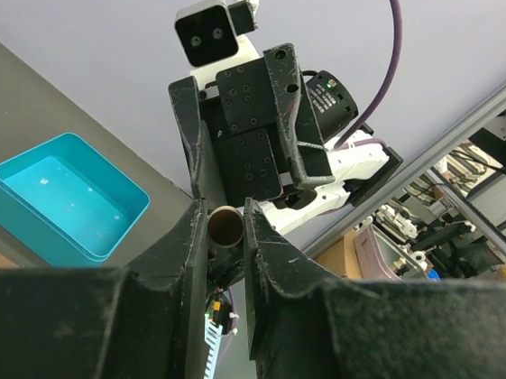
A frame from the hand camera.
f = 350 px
[request] How wide is the blue tray from the gripper's point of view? No need to be exact.
[reply] 200 mm
[request] what is distance of the blue tray to the camera
No need to be exact.
[reply] 550 mm
